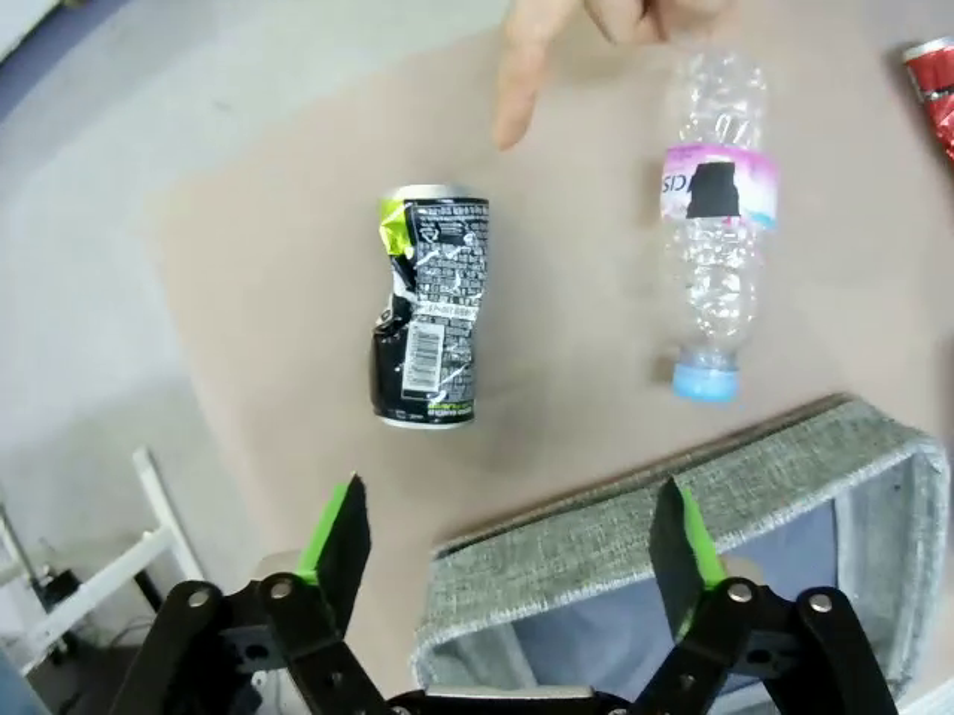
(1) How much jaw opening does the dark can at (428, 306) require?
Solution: 40mm
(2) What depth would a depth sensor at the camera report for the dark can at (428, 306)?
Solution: 238mm
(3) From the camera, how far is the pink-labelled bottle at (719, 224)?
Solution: 214mm
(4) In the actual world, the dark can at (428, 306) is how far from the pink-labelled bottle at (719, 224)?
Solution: 133mm
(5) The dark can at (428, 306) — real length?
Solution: 108mm
